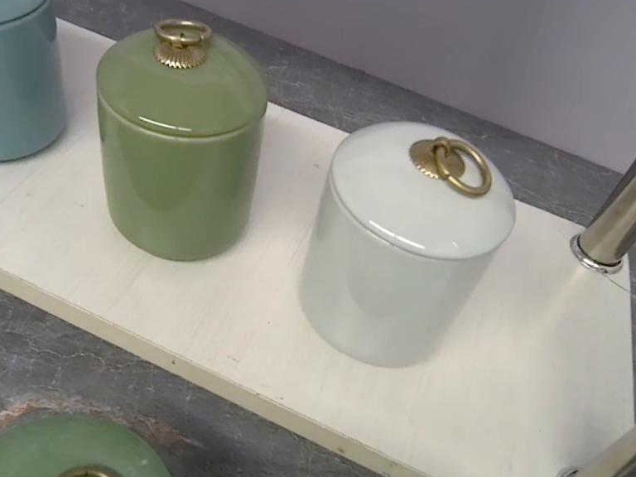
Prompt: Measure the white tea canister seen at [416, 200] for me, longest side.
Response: approx. 98 mm

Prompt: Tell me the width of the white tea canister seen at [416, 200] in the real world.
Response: approx. 69 mm

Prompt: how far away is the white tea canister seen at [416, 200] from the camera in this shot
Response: approx. 207 mm

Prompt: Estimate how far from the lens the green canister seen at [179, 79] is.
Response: approx. 230 mm

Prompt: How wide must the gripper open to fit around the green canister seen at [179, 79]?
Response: approx. 69 mm

